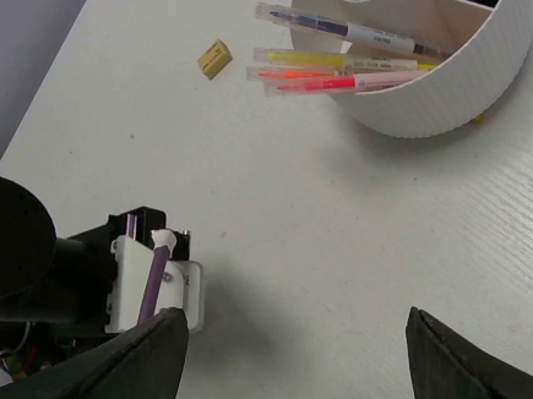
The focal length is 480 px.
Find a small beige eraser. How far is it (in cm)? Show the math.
Position in the image: (213, 60)
Opposite edges: (202, 71), (226, 48)
Span in the image = √((226 − 202)² + (71 − 48)²) = 33 px
Physical span ≈ 3.4 cm
Depth = focal length × physical span / span in the image = 480 × 3.4 / 33 = 49.5 cm
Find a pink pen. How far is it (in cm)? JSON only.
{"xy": [360, 82], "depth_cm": 28.0}
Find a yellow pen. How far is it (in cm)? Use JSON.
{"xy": [347, 63], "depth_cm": 28.7}
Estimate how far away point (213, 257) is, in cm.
45.3
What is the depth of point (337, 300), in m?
0.377
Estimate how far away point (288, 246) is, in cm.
41.0
